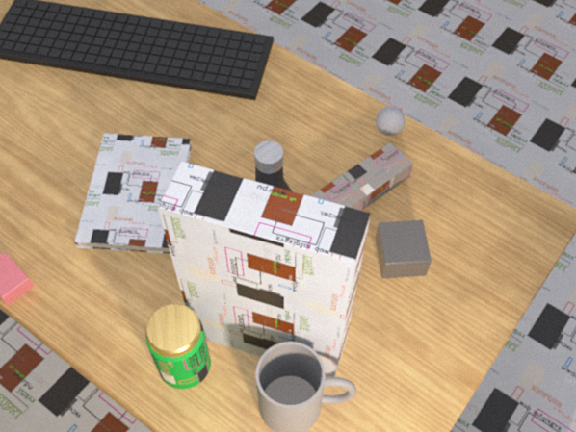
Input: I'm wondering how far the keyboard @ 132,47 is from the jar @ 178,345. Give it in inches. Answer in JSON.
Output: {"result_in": 22.1}
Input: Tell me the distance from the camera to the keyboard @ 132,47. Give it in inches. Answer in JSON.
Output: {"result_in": 43.9}
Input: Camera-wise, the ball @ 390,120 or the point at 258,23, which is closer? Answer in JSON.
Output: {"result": "ball @ 390,120"}
